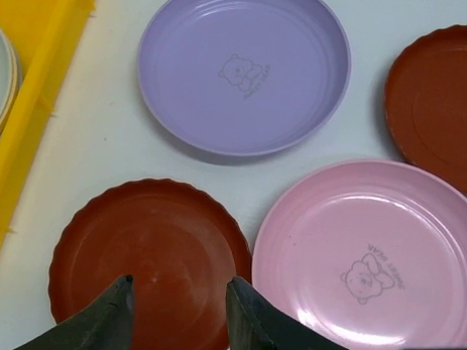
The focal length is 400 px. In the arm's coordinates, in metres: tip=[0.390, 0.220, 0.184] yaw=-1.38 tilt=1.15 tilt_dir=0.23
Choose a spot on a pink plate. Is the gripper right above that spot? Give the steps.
Pink plate: pixel (366, 258)
Spot straight below the gripper: (204, 319)
Offset right in the image ~ 0.141 m
Offset up in the image ~ 0.048 m
Image right, in the arm's axes = (cos(yaw), sin(yaw)) = (cos(-1.38), sin(-1.38)) = (0.190, -0.982)
Image up, in the arm's axes = (-sin(yaw), cos(yaw)) = (0.982, 0.190)
Move = offset right * image right + offset up * image up = 0.141 * (0.190, -0.982) + 0.048 * (0.982, 0.190) = (0.074, -0.129) m
Goal = tip + move = (0.390, 0.220) + (0.074, -0.129) = (0.464, 0.091) m
Distance to move = sqrt(0.074**2 + (-0.129)**2) = 0.149 m
Lined up (within 0.02 m)? 0.149 >= 0.02, so no
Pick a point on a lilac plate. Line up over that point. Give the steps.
Lilac plate: pixel (243, 67)
Spot straight below the gripper: (204, 319)
Offset right in the image ~ 0.046 m
Offset up in the image ~ 0.244 m
Image right, in the arm's axes = (cos(yaw), sin(yaw)) = (cos(-1.38), sin(-1.38)) = (0.190, -0.982)
Image up, in the arm's axes = (-sin(yaw), cos(yaw)) = (0.982, 0.190)
Move = offset right * image right + offset up * image up = 0.046 * (0.190, -0.982) + 0.244 * (0.982, 0.190) = (0.248, 0.001) m
Goal = tip + move = (0.390, 0.220) + (0.248, 0.001) = (0.638, 0.221) m
Distance to move = sqrt(0.248**2 + 0.001**2) = 0.248 m
Lined up before the move (within 0.02 m)? 0.248 >= 0.02, so no
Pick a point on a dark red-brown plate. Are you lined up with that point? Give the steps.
Dark red-brown plate: pixel (150, 277)
Spot straight below the gripper: (204, 319)
Offset right in the image ~ -0.045 m
Offset up in the image ~ 0.036 m
Image right, in the arm's axes = (cos(yaw), sin(yaw)) = (cos(-1.38), sin(-1.38)) = (0.190, -0.982)
Image up, in the arm's axes = (-sin(yaw), cos(yaw)) = (0.982, 0.190)
Move = offset right * image right + offset up * image up = -0.045 * (0.190, -0.982) + 0.036 * (0.982, 0.190) = (0.027, 0.051) m
Goal = tip + move = (0.390, 0.220) + (0.027, 0.051) = (0.417, 0.271) m
Distance to move = sqrt(0.027**2 + 0.051**2) = 0.058 m
Lined up (within 0.02 m)? 0.058 >= 0.02, so no
